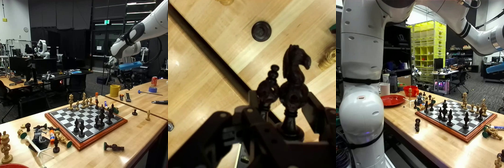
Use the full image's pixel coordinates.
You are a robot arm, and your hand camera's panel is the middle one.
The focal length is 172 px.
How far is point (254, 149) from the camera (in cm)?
10.1
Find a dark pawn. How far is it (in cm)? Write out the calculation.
Position in the image: (261, 31)
Edges: (261, 20), (261, 41)
Apparent span = 41 - 20 = 21 px
Actual span ≈ 3.7 cm
Depth = focal length × actual span / apparent span = 172 × 3.7 / 21 = 30.3 cm
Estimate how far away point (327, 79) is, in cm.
32.0
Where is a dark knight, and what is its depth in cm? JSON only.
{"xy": [294, 94], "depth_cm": 14.1}
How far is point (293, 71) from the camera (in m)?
0.145
